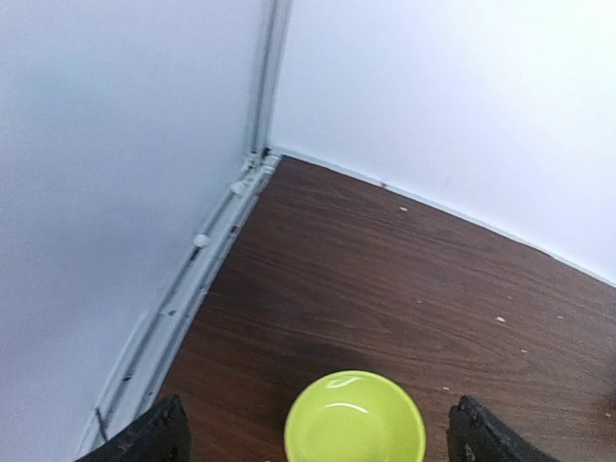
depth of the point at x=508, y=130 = 42 centimetres
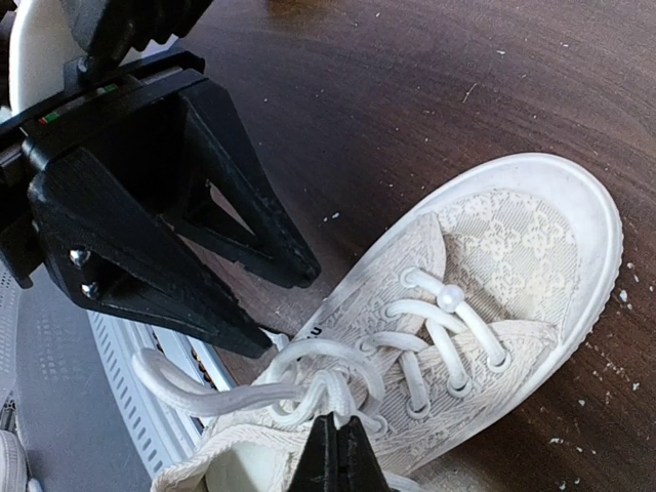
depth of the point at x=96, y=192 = 7 centimetres
